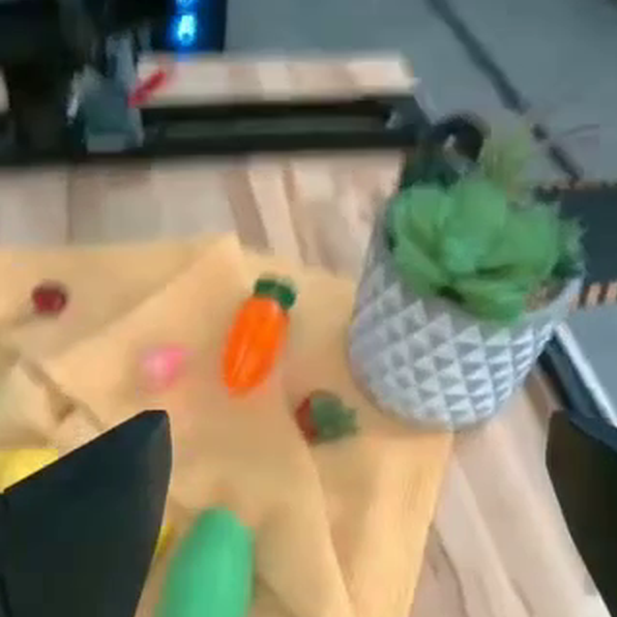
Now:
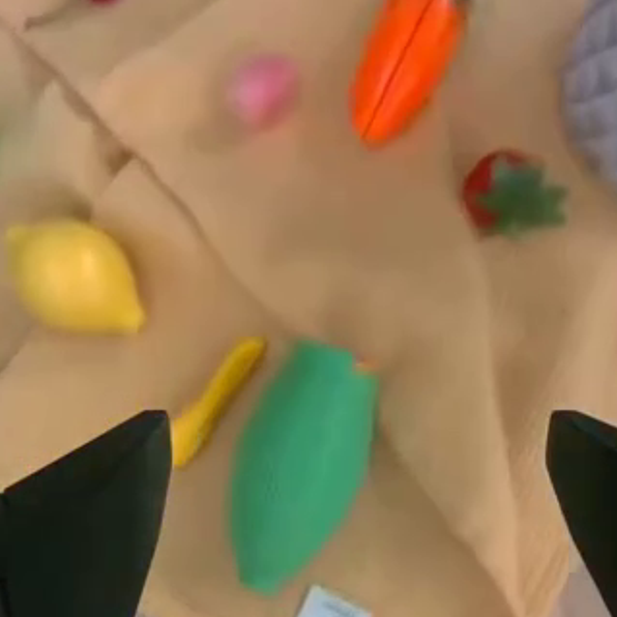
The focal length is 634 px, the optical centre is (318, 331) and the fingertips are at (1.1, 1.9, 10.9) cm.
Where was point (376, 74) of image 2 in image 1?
[237, 350]
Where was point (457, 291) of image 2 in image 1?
[299, 476]
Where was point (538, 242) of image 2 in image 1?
[345, 444]
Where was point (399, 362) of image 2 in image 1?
[266, 524]
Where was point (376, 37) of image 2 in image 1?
[235, 330]
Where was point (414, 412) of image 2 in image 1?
[279, 555]
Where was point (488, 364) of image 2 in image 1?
[323, 516]
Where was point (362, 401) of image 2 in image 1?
[246, 544]
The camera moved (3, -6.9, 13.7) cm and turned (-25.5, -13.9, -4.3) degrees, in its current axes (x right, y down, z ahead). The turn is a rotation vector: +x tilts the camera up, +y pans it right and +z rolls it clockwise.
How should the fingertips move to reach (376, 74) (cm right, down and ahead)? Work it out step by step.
Same point in image 1: (237, 350)
Lens distortion: small
Without the rotation = (237, 350) rotated by (25.5, 13.9, 4.3) degrees = (404, 50)
Shift in x = 404 - 376 = 28 px
Pixels from centre = 404 - 318 = 86 px
Depth = (focal length * move right - pixels from centre * move ahead) / shift = (634 * 3 - 86 * 13.7) / 28 = (1902 - 1178.2) / 28 = 723.8 / 28 = 25.8 cm
Right of the camera = (x - centre x) * depth / focal length = (376 - 318) * 25.8 / 634 = 2.4 cm
Down from the camera = (y - centre y) * depth / focal length = (74 - 331) * 25.8 / 634 = -10.5 cm
From the fingertips = (right, down, depth) - fingertips = (2.4, -10.5, 25.8) - (1.1, 1.9, 10.9) = (1.3, -12.4, 14.9) cm
Between the fingers? no
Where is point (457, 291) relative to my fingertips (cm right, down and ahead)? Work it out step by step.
Same point in image 1: (299, 476)
Lens distortion: small
Without the rotation = (299, 476) rotated by (25.5, 13.9, 4.3) degrees = (457, 192)
Shift in y = 192 - 291 = -99 px
Pixels from centre = 192 - 331 = -139 px
Depth = (focal length * move down - pixels from centre * move ahead) / shift = (634 * (-6.9) - (-139) * 13.7) / (-99) = (-4374.6 - (-1904.3)) / (-99) = -2470.3 / (-99) = 25.0 cm
Right of the camera = (x - centre x) * depth / focal length = (457 - 318) * 25.0 / 634 = 5.5 cm
Down from the camera = (y - centre y) * depth / focal length = (291 - 331) * 25.0 / 634 = -1.6 cm
From the fingertips = (right, down, depth) - fingertips = (5.5, -1.6, 25.0) - (1.1, 1.9, 10.9) = (4.4, -3.5, 14.1) cm
Between the fingers? no
